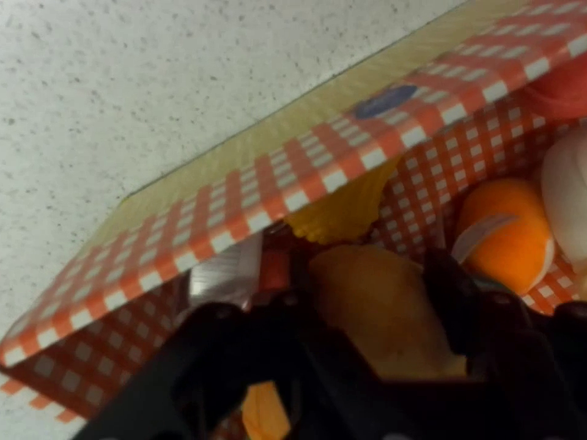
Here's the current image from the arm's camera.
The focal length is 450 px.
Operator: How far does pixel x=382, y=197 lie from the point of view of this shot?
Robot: I'd estimate 0.221 m.
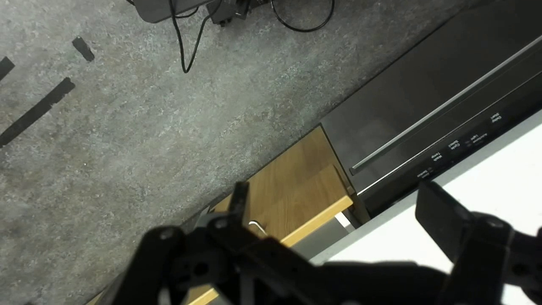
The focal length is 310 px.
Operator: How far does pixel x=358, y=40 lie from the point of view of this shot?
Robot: I'd estimate 1.159 m.
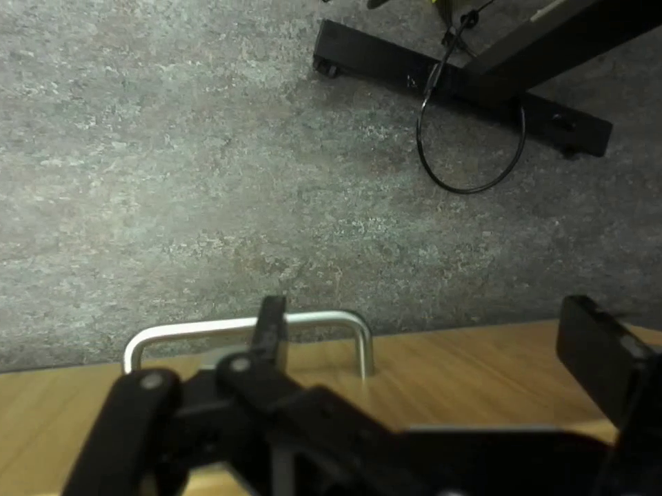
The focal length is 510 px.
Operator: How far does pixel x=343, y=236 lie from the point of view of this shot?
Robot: I'd estimate 0.968 m.
